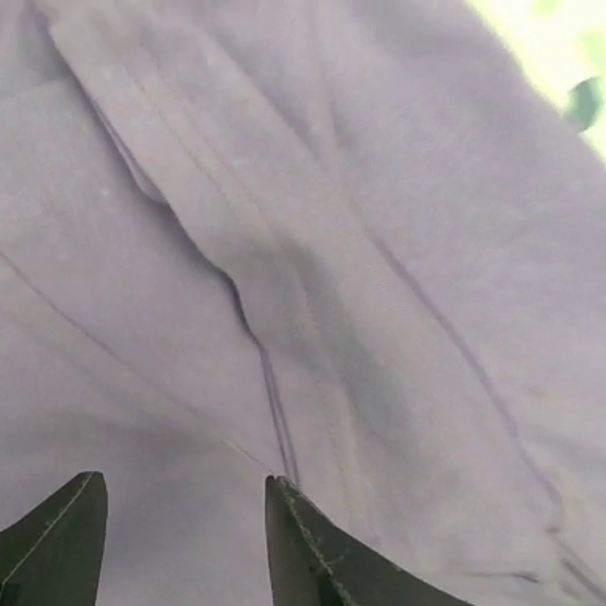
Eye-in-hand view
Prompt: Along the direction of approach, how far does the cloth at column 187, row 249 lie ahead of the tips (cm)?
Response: 7.1

